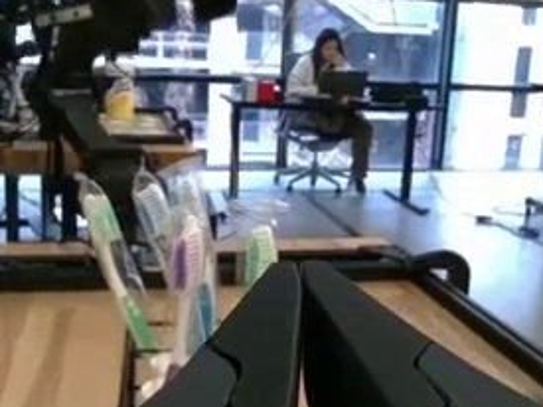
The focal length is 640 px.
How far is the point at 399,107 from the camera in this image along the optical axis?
4.350 m

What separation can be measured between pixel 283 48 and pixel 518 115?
75.37 inches

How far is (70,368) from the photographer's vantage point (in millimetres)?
549

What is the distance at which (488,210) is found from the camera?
424.8cm

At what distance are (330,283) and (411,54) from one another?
4894 millimetres

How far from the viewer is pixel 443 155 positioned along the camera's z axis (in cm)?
494.9

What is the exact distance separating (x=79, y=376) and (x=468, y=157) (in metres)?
4.797

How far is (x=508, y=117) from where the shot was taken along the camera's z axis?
4982 millimetres

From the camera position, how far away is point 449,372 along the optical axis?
0.069 meters

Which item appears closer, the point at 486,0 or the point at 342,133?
the point at 342,133

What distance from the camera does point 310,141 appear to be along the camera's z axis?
4351 mm

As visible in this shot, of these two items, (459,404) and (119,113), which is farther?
(119,113)

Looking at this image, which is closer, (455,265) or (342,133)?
(455,265)

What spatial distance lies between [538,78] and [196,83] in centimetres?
261.1

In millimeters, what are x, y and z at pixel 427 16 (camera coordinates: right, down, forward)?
(1135, -1365, 4706)

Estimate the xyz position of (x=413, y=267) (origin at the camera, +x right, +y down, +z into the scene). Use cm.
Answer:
(17.2, 7.7, 79.3)

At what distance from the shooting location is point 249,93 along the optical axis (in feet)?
13.748
